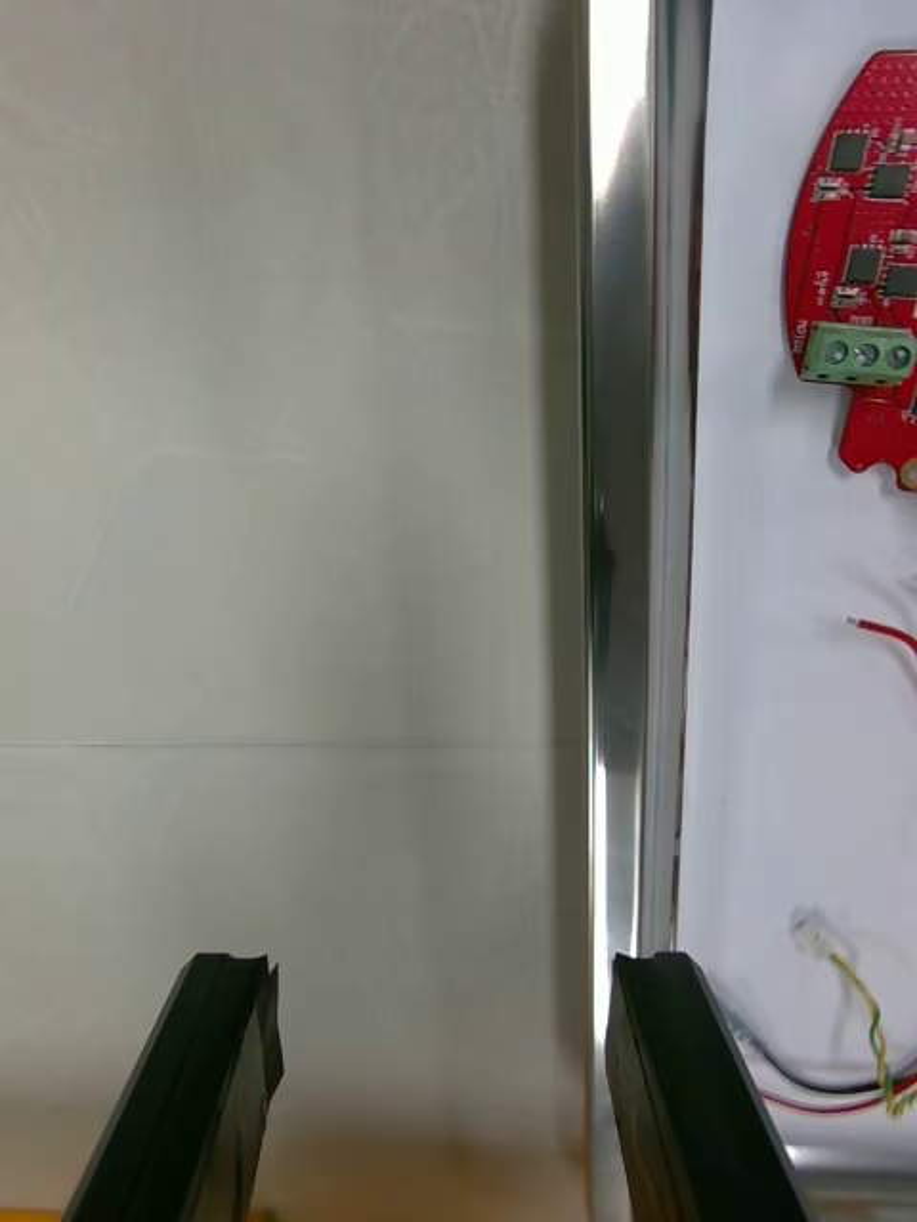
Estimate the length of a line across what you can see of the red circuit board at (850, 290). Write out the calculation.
Actual size: about 6.8 cm
Opposite edges: (850, 86), (850, 468)
Size in pixels = 468 - 86 = 382 px
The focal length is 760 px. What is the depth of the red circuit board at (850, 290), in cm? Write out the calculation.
Distance from the camera = focal length * actual size / size in pixels = 760 * 6.8 / 382 = 13.5 cm
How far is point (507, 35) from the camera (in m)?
0.131
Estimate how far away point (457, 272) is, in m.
0.144
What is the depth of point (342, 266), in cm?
14.5
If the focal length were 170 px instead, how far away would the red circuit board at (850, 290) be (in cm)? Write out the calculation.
Distance from the camera = focal length * actual size / size in pixels = 170 * 6.8 / 382 = 3.0 cm
